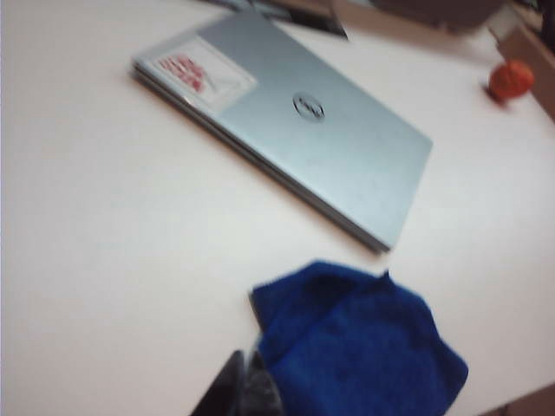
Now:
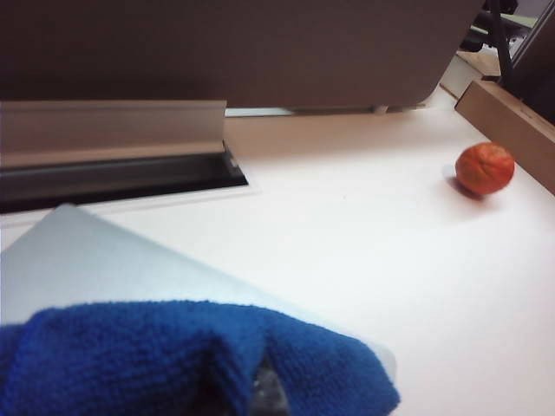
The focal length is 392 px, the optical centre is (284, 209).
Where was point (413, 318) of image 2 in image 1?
[444, 144]
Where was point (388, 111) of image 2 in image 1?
[447, 30]
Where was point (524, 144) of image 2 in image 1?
[543, 81]
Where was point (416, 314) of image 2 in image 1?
[447, 143]
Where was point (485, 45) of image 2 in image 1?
[532, 8]
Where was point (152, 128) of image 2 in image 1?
out of view
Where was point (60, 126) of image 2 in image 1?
out of view
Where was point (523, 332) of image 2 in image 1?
[510, 176]
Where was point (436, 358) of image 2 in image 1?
[455, 165]
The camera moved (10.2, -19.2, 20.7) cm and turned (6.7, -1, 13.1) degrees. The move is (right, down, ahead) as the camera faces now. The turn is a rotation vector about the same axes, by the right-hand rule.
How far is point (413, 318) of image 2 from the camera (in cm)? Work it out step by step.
In image 1: (444, 144)
Lens distortion: small
Corrected for the turn = (444, 144) rotated by (-6.7, 1, -13.1) degrees = (436, 155)
Shift in y = 155 - 318 = -163 px
Pixels from centre = 155 - 209 = -54 px
Depth = (focal length * move down - pixels from centre * move ahead) / shift = (392 * (-19.2) - (-54) * 20.7) / (-163) = (-7526.4 - (-1117.8)) / (-163) = -6408.6 / (-163) = 39.3 cm
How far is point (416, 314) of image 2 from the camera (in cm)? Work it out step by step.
In image 1: (447, 143)
Lens distortion: small
Corrected for the turn = (447, 143) rotated by (-6.7, 1, -13.1) degrees = (438, 153)
Shift in y = 153 - 314 = -161 px
Pixels from centre = 153 - 209 = -56 px
Depth = (focal length * move down - pixels from centre * move ahead) / shift = (392 * (-19.2) - (-56) * 20.7) / (-161) = (-7526.4 - (-1159.2)) / (-161) = -6367.2 / (-161) = 39.5 cm
